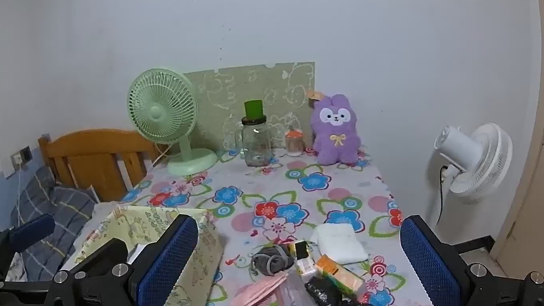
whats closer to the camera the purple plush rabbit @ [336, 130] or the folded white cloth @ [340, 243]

The nearer one is the folded white cloth.

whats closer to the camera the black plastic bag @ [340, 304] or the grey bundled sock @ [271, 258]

The nearer one is the black plastic bag.

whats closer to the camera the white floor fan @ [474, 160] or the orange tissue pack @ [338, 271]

The nearer one is the orange tissue pack.

